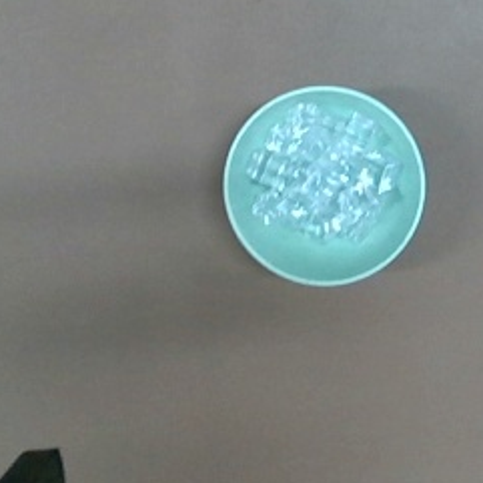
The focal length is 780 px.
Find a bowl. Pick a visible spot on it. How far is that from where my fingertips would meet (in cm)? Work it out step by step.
Where the fingertips would meet: pixel (294, 459), depth ≈ 16.4 cm
Bowl: pixel (303, 259), depth ≈ 55.2 cm
Ahead = object depth - fingertip depth = 55.2 - 16.4 = 38.8 cm
Right of the fingertips ≈ -1.9 cm
Down from the fingertips ≈ -0.2 cm
Straight-line distance = √(ahead² + right² + down²) = √(38.8² + (-1.9)² + (-0.2)²) = 38.8 cm
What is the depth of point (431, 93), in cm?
56.1
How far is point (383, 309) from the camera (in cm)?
58.4
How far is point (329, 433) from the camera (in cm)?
59.9
